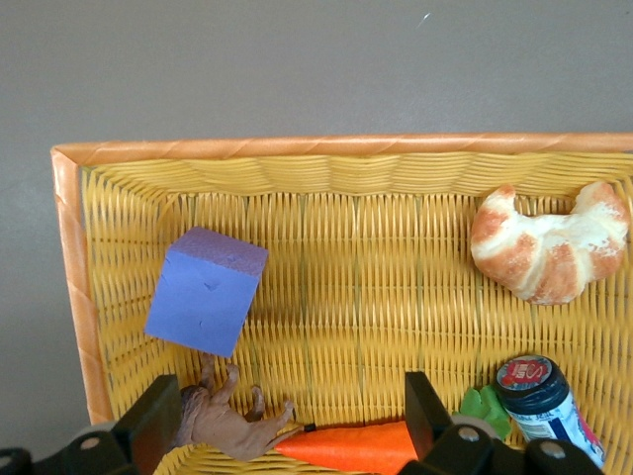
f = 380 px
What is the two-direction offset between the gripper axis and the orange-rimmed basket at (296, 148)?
left 0.2 centimetres / up 10.5 centimetres
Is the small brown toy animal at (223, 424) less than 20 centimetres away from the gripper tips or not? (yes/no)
yes
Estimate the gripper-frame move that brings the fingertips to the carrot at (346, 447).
right 3.4 centimetres / down 12.1 centimetres / forward 12.5 centimetres
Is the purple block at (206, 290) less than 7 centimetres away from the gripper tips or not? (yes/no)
no
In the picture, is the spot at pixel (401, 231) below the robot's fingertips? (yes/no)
no
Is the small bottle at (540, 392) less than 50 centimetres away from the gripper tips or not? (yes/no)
yes
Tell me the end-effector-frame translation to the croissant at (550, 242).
right 16.6 centimetres / up 4.7 centimetres / forward 9.3 centimetres
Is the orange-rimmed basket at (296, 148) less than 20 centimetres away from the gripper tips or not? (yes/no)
yes
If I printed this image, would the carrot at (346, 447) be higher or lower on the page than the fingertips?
lower
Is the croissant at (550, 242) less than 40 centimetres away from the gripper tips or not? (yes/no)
yes
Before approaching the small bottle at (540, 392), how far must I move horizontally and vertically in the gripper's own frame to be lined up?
right 17.0 centimetres / down 6.1 centimetres
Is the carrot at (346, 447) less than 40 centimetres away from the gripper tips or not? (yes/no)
yes
